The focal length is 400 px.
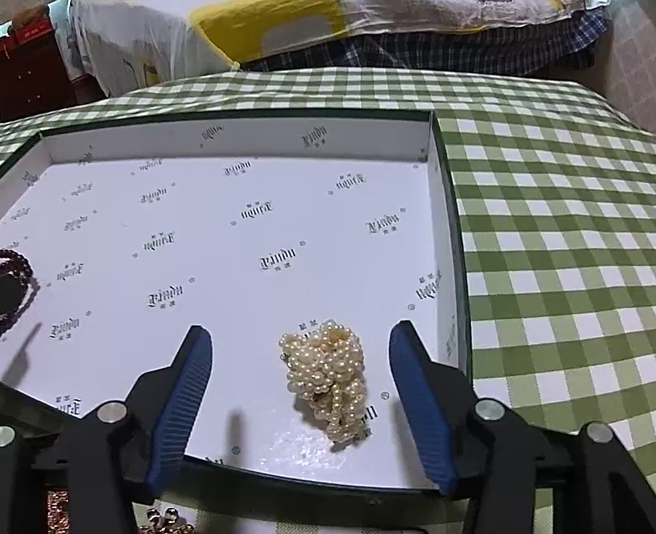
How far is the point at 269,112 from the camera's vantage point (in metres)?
0.246

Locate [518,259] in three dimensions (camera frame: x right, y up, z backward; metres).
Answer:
(0.100, 0.003, -0.193)

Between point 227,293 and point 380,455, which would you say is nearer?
point 380,455

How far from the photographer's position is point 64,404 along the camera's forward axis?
14.4 cm

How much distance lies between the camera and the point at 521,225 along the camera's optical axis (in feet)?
0.690

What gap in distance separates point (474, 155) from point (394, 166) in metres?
0.062

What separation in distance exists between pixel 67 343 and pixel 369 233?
0.167 m

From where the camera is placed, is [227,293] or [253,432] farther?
[227,293]

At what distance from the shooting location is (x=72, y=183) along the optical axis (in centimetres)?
26.5

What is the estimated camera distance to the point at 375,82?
0.397m

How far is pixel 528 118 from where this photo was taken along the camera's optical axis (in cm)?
28.0

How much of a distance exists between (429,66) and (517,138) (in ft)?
1.537

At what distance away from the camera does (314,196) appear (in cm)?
23.2

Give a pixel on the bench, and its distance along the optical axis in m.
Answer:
(603, 244), 0.195 m

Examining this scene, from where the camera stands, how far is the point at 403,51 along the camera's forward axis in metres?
0.583

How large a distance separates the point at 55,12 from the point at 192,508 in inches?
98.13

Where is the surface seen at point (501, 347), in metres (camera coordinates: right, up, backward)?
(0.076, -0.036, -0.160)

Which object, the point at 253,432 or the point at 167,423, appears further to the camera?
the point at 253,432
